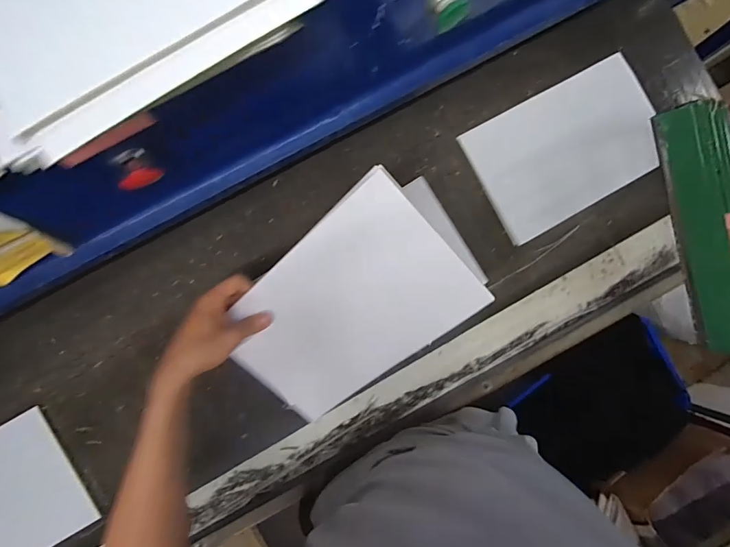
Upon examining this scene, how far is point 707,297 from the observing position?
1.028 ft

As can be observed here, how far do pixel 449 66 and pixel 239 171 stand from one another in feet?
0.98

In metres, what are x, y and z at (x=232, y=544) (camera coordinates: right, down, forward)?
(-0.466, 0.957, 1.367)

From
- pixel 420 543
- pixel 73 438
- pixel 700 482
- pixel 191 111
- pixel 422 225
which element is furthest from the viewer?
pixel 700 482

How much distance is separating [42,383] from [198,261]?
29.4 cm

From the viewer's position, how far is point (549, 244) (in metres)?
0.61

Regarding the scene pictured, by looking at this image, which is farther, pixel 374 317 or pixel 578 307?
pixel 578 307

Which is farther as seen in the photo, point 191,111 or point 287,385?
point 287,385

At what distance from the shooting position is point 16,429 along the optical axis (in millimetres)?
632

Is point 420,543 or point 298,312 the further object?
point 298,312

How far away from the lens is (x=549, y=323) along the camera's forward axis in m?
0.64

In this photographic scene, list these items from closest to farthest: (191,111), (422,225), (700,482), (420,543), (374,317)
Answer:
1. (420,543)
2. (191,111)
3. (422,225)
4. (374,317)
5. (700,482)

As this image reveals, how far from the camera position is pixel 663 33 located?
0.65m

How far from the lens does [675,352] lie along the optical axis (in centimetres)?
159.1

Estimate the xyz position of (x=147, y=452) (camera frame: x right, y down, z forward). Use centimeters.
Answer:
(-21.3, 17.6, 38.1)

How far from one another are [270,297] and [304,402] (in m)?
0.15

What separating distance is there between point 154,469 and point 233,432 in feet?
0.71

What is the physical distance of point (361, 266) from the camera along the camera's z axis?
1.503 feet

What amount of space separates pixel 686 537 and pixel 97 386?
160.5 cm

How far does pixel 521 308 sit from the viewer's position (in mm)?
634

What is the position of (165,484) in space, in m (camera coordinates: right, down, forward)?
(-0.200, 0.211, 0.387)

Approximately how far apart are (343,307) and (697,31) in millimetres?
1488

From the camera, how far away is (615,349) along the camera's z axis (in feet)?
4.39
